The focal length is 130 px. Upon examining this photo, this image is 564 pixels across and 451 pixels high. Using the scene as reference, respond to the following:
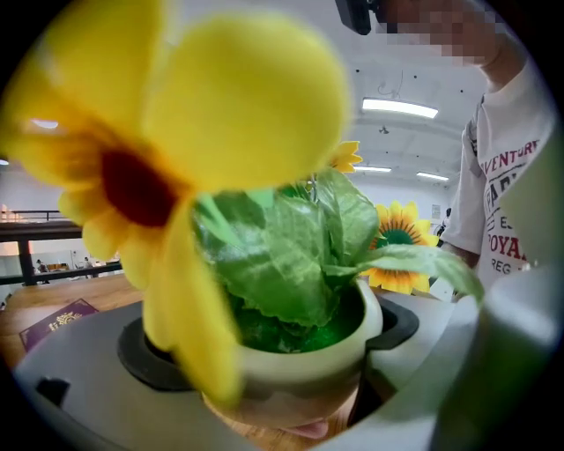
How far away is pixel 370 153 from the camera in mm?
3160

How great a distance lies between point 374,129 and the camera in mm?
2324
